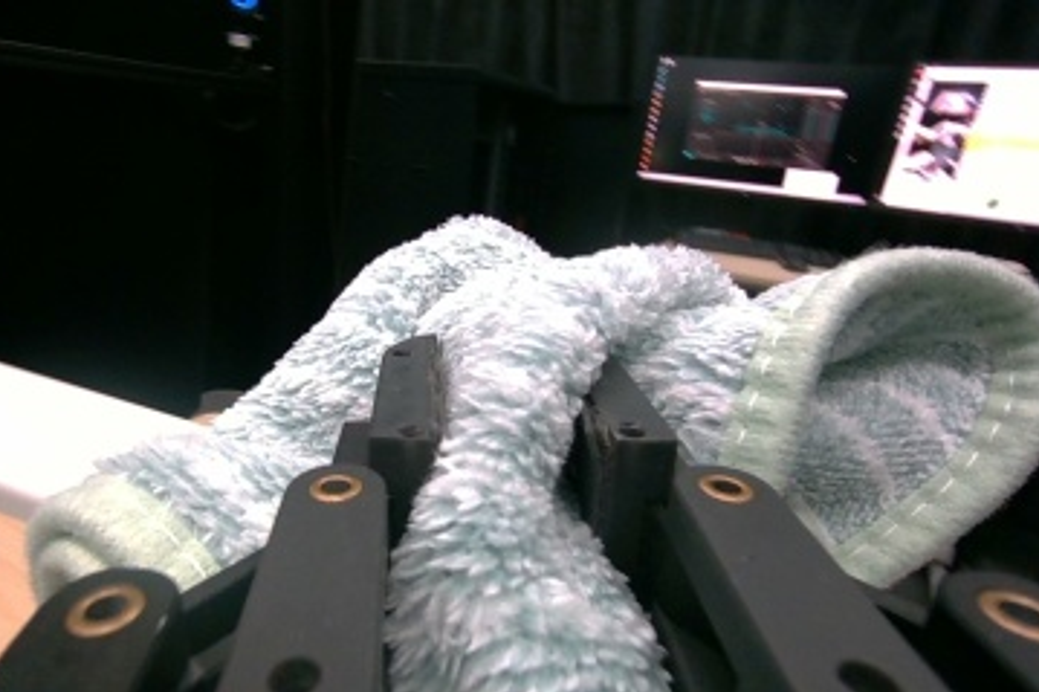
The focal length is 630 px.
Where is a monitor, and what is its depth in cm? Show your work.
Position in the image: (970, 134)
Edges: (963, 216), (968, 68)
Apparent size = sqrt((968 - 963)^2 + (216 - 68)^2) = 148 px
True size ≈ 34.3 cm
Depth = focal length * true size / apparent size = 630 * 34.3 / 148 = 146.0 cm
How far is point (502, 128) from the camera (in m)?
2.158
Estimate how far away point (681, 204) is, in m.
1.895
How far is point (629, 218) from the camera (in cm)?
190.3
